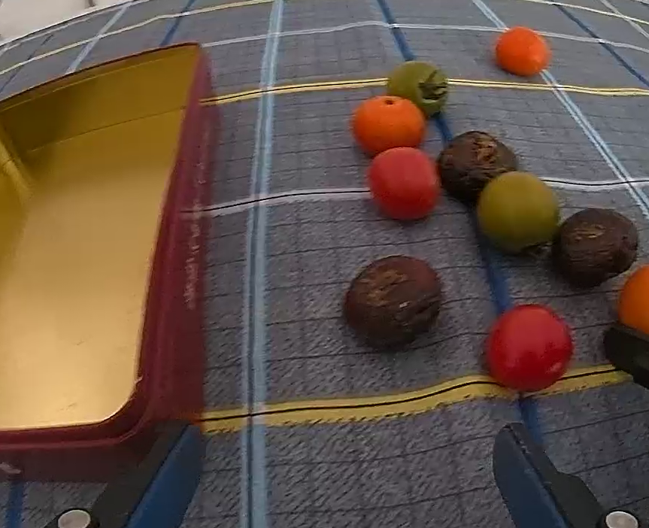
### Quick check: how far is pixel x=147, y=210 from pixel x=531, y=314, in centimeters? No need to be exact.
19 centimetres

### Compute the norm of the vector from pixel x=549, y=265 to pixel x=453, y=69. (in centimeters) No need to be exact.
18 centimetres

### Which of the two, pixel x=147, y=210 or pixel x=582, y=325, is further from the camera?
pixel x=147, y=210

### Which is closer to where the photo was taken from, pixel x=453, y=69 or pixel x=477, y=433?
pixel x=477, y=433

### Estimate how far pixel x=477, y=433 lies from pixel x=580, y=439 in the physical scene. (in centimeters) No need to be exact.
4 centimetres

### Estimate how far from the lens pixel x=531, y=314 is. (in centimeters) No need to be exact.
15 centimetres

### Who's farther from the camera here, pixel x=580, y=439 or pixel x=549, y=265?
pixel x=549, y=265

